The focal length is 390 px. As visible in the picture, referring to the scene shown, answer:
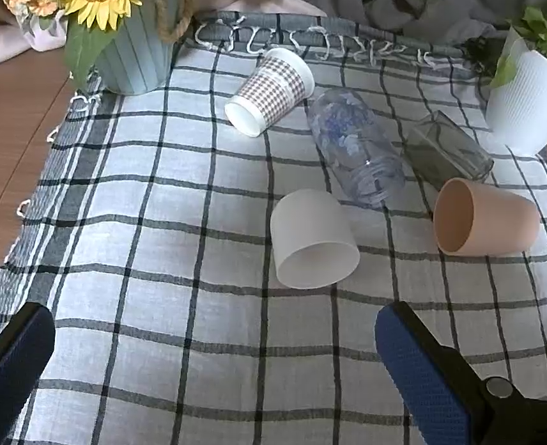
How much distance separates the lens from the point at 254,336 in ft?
1.02

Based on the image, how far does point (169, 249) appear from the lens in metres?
0.35

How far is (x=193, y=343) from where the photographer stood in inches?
11.82

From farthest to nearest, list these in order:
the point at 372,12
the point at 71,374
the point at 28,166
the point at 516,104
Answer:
the point at 372,12 > the point at 516,104 > the point at 28,166 > the point at 71,374

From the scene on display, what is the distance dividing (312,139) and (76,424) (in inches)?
14.99

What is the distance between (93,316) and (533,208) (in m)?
0.44

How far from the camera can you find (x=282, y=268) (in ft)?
1.01

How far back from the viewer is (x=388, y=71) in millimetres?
555

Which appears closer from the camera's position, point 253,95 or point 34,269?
point 34,269

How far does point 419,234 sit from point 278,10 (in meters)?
0.40

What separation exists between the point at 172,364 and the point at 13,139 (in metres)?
0.36

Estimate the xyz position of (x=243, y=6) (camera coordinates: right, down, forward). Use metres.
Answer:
(-0.037, -0.331, 0.537)

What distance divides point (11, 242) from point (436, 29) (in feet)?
2.11

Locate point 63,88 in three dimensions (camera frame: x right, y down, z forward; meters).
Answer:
(-0.296, -0.190, 0.478)

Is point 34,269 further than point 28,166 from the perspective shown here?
No

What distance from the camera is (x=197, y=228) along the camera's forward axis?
14.25 inches

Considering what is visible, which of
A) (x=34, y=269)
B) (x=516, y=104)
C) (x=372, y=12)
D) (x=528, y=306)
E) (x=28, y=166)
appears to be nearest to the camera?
(x=34, y=269)

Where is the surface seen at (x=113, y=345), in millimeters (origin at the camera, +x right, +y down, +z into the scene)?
(-126, 102, 288)

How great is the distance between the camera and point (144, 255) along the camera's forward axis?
340mm

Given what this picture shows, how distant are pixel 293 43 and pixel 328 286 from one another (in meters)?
0.38

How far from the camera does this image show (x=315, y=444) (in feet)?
0.86

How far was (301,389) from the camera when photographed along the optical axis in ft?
0.95
